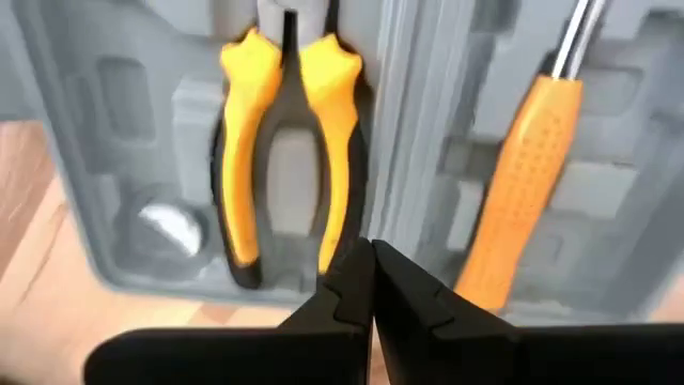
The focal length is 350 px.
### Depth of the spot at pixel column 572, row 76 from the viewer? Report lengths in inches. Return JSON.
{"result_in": 4.4}

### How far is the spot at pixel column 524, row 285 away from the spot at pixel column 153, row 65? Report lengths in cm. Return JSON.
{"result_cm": 18.4}

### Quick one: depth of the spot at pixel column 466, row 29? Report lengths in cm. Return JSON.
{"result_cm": 10.3}

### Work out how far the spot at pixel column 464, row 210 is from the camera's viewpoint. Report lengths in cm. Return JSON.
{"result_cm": 13.9}

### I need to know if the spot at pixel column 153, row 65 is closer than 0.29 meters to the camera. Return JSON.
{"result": true}

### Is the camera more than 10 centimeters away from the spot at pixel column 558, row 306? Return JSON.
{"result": true}

